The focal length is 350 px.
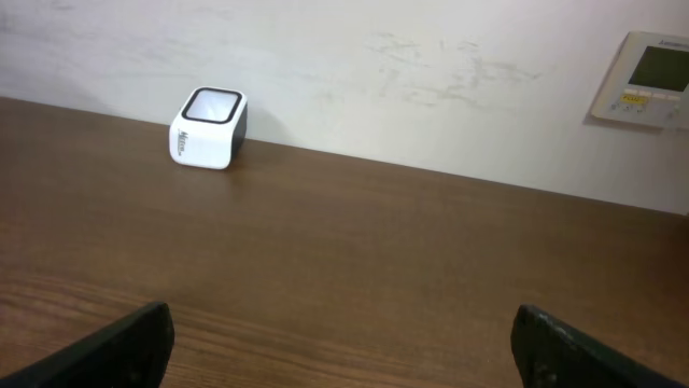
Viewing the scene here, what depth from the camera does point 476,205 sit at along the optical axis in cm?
53.6

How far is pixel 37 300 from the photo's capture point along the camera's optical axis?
0.284m

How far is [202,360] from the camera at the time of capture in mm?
258

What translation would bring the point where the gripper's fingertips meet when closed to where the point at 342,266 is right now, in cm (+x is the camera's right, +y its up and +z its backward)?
(0.2, -4.4, -27.6)

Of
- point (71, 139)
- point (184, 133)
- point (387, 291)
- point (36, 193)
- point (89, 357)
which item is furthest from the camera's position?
point (71, 139)

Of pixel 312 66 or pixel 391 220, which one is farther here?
pixel 312 66

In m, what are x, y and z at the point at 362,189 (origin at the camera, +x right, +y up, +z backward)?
(0.032, 0.005, -0.529)

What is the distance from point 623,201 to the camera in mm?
620

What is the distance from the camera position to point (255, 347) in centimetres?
27.4

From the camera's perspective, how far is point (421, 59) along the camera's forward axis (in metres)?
0.548

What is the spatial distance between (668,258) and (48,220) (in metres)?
0.781

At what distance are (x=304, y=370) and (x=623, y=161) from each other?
632mm

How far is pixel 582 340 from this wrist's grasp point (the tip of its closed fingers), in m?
0.055

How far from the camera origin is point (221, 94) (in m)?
0.554

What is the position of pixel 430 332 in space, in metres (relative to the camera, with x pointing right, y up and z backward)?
(0.079, -0.125, -0.311)

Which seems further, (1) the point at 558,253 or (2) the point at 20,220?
(1) the point at 558,253

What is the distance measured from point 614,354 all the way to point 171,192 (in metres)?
0.472

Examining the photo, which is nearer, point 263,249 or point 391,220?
point 263,249

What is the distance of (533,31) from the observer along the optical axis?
514 mm

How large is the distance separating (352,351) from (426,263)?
0.152 m

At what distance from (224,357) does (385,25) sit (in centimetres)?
48.9

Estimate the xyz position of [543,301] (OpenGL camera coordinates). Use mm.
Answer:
(215, -115, -369)

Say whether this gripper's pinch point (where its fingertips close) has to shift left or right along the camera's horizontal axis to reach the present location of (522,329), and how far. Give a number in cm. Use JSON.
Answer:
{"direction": "right", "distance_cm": 4.7}

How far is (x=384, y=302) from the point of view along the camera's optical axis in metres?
0.336

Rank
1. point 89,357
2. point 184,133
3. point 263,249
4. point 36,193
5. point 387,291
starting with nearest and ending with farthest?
point 89,357, point 387,291, point 263,249, point 36,193, point 184,133

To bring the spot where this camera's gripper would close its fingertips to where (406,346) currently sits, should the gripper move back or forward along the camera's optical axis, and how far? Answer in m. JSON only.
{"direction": "forward", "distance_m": 0.200}

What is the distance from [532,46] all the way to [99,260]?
623mm
